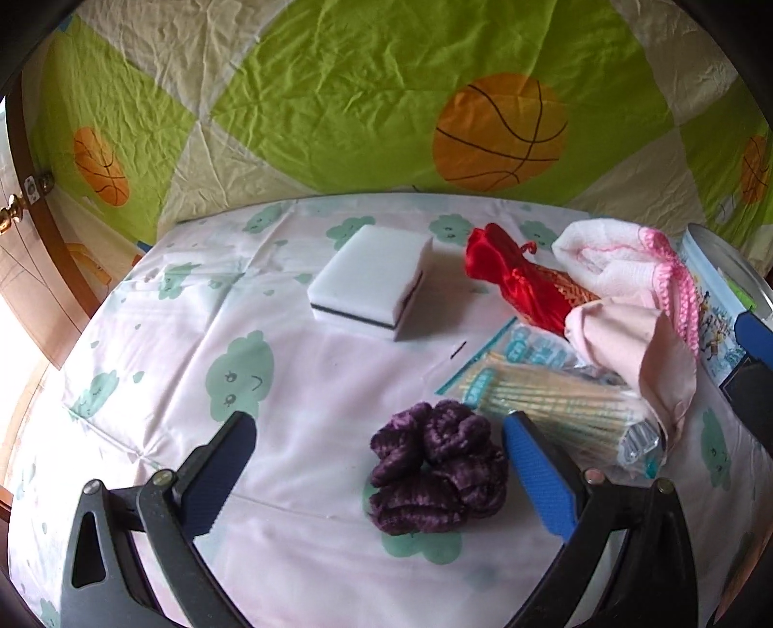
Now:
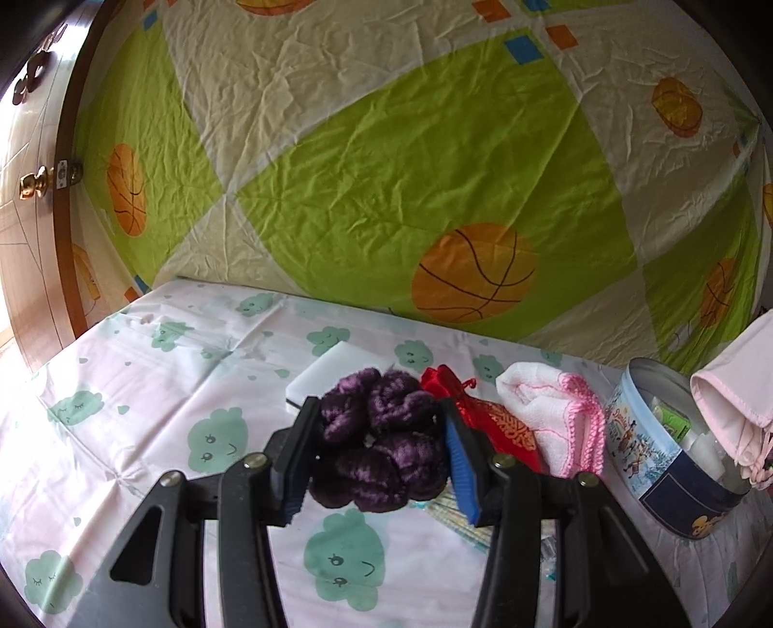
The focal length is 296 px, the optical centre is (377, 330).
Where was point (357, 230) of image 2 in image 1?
[354, 106]
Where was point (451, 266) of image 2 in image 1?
[473, 125]
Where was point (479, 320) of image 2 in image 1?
[517, 184]
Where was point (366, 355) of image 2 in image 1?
[396, 235]
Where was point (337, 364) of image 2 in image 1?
[365, 248]
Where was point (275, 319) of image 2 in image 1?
[286, 226]
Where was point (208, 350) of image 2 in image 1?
[217, 279]
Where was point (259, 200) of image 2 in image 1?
[236, 111]
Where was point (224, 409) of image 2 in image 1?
[243, 337]
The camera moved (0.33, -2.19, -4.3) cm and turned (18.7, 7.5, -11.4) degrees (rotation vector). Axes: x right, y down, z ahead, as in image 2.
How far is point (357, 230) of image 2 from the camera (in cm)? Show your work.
In image 1: (354, 106)
Lens distortion: too large to triangulate
Depth ≈ 31.9 cm
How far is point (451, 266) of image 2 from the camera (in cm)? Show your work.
In image 1: (473, 125)
Lens distortion: too large to triangulate
Depth ≈ 32.8 cm
